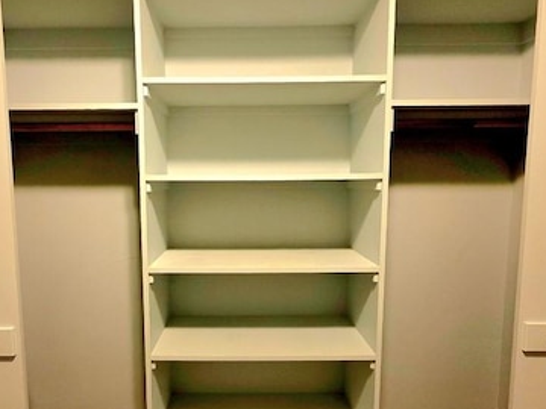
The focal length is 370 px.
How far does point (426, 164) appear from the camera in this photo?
177cm

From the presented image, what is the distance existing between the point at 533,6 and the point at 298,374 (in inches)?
72.7

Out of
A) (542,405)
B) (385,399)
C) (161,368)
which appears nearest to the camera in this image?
(542,405)

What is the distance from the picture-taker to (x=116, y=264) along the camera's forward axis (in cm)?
165

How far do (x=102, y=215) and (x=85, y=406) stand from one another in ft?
3.10

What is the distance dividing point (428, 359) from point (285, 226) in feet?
3.08

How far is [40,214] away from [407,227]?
1694mm

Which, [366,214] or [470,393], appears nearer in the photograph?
[366,214]

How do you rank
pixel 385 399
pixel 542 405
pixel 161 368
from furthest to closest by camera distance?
pixel 385 399 → pixel 161 368 → pixel 542 405

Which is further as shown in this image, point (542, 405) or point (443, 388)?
point (443, 388)

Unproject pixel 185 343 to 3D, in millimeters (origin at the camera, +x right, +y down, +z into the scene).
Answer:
(-364, 572, 1457)

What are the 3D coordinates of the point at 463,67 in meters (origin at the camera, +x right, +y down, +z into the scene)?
(0.82, -0.60, 1.77)

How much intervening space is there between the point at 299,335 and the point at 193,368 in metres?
0.56

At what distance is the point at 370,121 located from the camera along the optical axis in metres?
1.50

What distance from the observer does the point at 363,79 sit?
53.7 inches

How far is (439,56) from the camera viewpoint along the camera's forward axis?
5.75 feet

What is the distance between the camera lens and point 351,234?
174 cm

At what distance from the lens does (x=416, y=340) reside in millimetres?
1806

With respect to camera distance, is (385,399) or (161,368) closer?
(161,368)

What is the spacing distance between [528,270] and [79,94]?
1851 millimetres

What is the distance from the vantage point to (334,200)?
175 cm

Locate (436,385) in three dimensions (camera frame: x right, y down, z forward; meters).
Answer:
(0.77, 0.88, 1.82)

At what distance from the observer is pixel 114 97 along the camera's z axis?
1628mm
